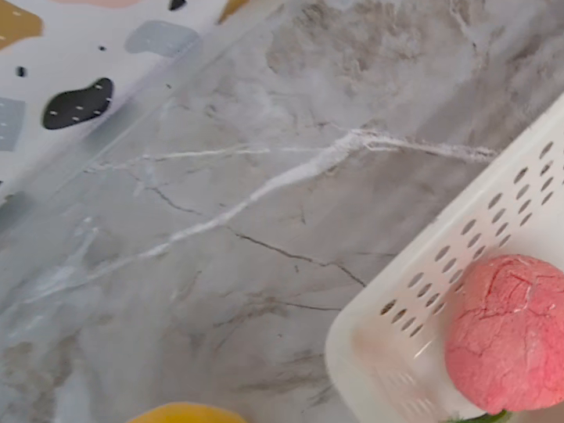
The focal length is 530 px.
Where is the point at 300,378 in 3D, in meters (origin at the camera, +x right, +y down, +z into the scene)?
(0.011, 0.081, 0.281)

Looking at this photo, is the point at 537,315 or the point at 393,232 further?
the point at 393,232

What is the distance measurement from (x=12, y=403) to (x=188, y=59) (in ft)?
0.724

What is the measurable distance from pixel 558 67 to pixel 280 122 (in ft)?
0.555

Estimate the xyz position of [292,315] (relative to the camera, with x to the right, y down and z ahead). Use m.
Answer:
(0.007, 0.053, 0.295)

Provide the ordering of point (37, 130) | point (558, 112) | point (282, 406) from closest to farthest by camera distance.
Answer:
1. point (558, 112)
2. point (282, 406)
3. point (37, 130)

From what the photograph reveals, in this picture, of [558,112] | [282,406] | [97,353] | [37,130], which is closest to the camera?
[558,112]

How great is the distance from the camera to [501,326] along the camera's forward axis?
0.618ft

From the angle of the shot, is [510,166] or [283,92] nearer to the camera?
[510,166]

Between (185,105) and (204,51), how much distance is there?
0.144ft

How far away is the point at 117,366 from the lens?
0.331m

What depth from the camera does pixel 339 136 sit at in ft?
1.048

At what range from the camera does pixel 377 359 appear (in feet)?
0.680

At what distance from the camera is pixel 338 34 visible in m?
0.344

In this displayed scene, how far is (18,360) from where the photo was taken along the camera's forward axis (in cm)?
36.2

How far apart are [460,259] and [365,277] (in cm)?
7.5

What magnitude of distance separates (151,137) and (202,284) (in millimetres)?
103

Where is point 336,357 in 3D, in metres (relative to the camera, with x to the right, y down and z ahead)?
(0.020, 0.049, 0.191)

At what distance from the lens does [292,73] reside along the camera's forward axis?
1.145ft

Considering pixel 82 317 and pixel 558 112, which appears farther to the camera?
pixel 82 317

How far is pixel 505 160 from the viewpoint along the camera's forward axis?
18.8 centimetres

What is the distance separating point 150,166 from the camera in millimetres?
370

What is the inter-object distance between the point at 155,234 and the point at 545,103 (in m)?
0.239
